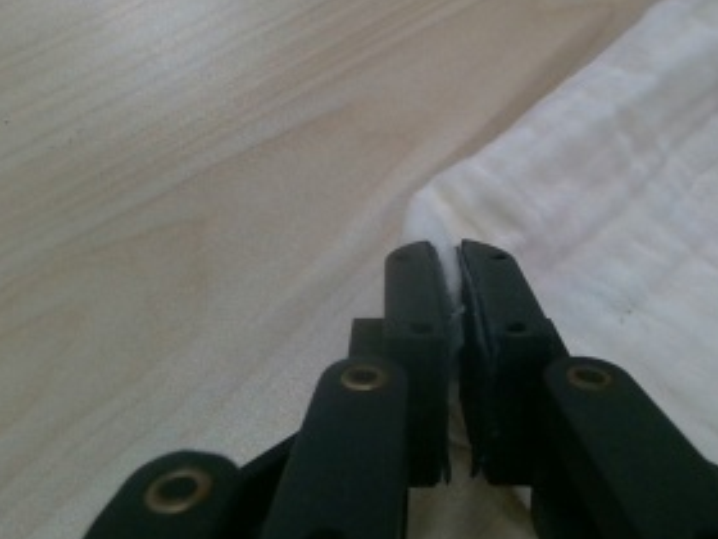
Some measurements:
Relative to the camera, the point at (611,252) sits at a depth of 101 mm.
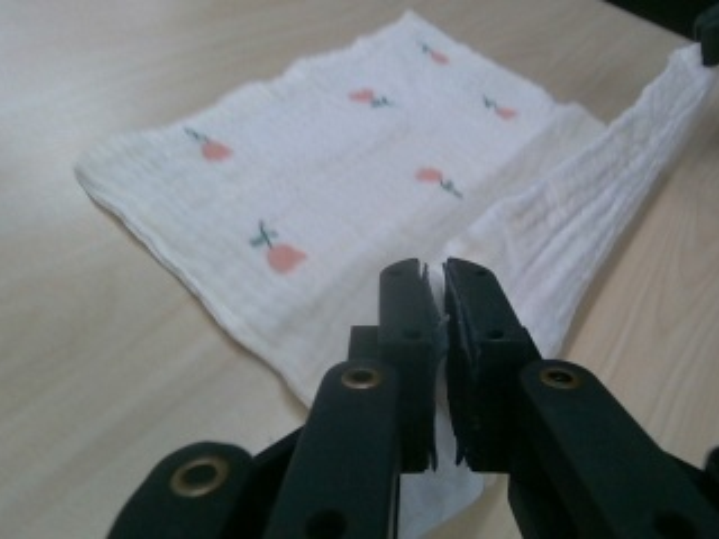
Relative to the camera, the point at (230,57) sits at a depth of 310 mm.
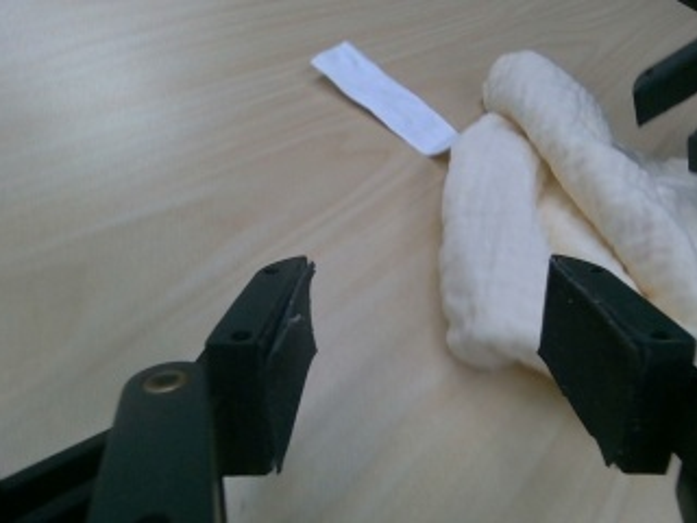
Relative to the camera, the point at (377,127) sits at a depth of 236 mm.
